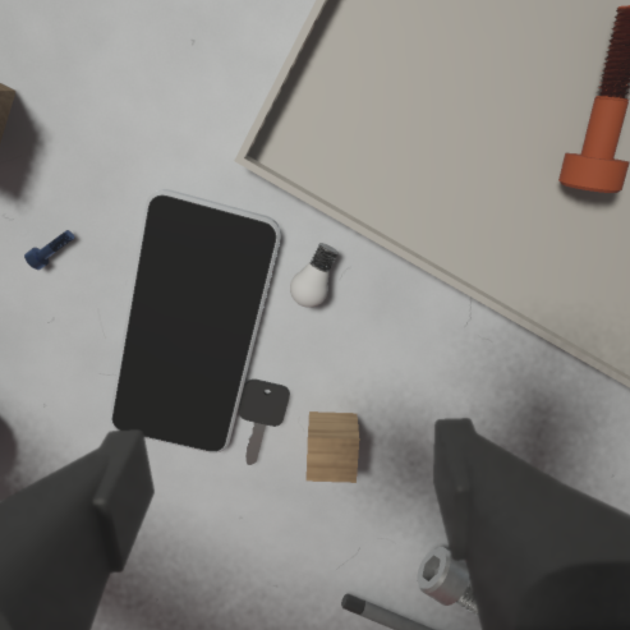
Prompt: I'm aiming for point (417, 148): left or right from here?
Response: Right

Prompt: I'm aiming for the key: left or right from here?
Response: Left

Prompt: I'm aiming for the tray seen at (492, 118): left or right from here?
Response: Right

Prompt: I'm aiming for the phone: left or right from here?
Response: Left

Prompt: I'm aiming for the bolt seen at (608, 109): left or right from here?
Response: Right

